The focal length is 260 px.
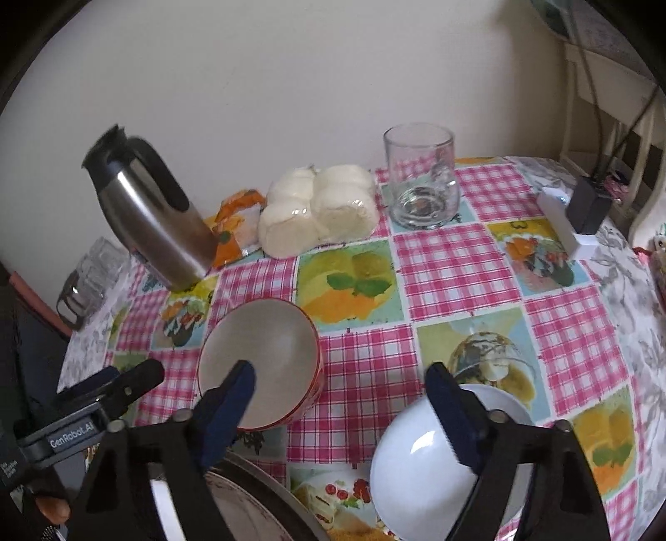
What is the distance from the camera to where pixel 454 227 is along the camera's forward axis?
28.6 cm

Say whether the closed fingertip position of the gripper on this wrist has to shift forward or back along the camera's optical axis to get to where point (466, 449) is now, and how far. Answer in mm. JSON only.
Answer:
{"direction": "back", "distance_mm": 64}

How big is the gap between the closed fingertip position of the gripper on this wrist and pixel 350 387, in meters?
0.097

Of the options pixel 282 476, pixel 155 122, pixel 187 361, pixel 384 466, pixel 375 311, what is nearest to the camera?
pixel 384 466

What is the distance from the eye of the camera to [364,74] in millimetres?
285

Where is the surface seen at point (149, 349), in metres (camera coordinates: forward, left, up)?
(0.302, 0.283, -0.085)

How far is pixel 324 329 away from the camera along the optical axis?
0.252 meters

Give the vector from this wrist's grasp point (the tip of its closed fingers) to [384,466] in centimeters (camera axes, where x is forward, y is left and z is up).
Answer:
(0.3, -2.9, -7.3)

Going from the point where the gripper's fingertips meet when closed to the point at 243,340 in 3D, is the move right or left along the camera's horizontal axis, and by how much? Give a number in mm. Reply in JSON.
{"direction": "left", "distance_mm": 86}

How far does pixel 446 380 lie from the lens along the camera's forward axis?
0.090 metres

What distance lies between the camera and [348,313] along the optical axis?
0.838ft

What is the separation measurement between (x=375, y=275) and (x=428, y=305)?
0.066m

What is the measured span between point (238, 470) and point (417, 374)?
162mm

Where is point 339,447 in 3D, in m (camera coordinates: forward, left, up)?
(0.185, -0.002, -0.128)

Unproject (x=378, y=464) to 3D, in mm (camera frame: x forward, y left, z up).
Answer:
(129, -25, -104)

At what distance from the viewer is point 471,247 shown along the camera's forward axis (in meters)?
0.261

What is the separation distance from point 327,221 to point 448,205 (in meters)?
0.139

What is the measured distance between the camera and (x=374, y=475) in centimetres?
12.5

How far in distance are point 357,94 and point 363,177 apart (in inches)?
6.81

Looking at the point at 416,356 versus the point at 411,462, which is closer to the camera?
the point at 411,462

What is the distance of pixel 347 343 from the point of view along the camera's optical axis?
0.782 feet

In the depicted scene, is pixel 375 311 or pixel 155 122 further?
pixel 155 122

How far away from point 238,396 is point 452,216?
29.6 cm

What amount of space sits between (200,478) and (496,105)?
560 mm

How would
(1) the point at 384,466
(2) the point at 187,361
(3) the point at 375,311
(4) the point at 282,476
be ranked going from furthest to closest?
1. (2) the point at 187,361
2. (3) the point at 375,311
3. (4) the point at 282,476
4. (1) the point at 384,466

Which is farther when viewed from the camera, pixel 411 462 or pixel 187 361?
pixel 187 361

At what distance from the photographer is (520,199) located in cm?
28.4
